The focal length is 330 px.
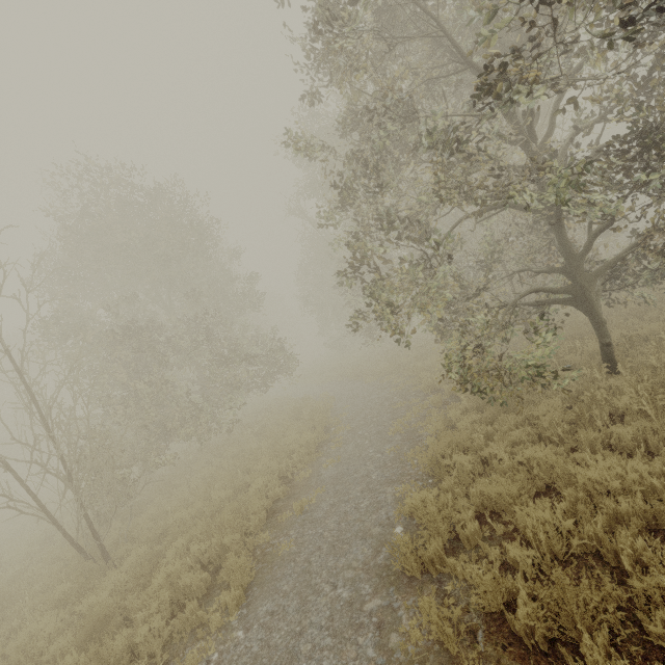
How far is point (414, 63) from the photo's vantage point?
7.34 meters

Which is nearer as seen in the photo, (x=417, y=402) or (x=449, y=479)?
(x=449, y=479)

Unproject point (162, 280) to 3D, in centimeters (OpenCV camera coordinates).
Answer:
(-978, -302, 1914)

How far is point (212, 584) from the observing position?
644cm

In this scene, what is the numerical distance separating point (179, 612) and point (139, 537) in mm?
4039

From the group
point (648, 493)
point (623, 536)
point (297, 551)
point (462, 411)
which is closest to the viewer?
point (623, 536)

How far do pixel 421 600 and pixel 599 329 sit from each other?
6975mm

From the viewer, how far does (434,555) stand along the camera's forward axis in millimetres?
4711

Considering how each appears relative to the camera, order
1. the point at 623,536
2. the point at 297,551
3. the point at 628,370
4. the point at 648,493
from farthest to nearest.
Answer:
the point at 628,370 > the point at 297,551 > the point at 648,493 > the point at 623,536

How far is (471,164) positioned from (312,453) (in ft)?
29.8

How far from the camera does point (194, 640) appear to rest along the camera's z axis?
5246 millimetres

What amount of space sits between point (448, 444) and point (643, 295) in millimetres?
6900

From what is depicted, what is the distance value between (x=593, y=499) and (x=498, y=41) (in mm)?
9300

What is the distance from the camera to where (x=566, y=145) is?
7.49 meters

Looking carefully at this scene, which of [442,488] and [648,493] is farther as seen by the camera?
[442,488]

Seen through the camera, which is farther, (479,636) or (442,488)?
(442,488)

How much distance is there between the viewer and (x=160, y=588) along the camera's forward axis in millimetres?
6328

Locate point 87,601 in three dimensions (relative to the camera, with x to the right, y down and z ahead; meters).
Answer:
(-4.81, 5.28, 6.54)

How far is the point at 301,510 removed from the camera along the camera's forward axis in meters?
7.77

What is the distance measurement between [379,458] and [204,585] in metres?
4.72

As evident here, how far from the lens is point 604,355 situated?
25.2 ft

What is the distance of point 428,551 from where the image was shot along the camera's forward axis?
4.75m

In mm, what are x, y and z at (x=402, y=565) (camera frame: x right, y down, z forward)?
(1071, 3563, 5078)
